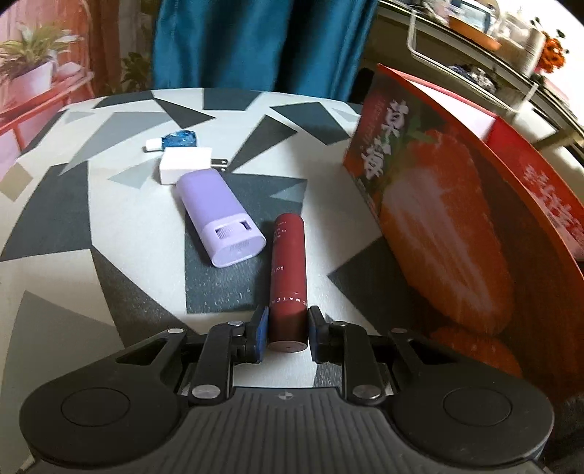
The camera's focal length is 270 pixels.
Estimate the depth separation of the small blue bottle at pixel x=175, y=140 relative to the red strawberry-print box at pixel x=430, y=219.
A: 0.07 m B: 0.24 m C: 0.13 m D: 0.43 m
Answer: A
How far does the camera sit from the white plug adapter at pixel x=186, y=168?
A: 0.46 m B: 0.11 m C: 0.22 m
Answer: C
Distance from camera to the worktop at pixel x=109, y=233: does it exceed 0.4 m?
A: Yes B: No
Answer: B
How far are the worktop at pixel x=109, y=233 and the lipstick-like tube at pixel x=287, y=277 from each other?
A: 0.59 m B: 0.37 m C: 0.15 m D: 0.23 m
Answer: C
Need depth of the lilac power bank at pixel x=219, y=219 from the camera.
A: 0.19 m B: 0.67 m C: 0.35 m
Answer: A
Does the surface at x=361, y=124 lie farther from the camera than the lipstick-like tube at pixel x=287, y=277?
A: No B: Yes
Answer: B
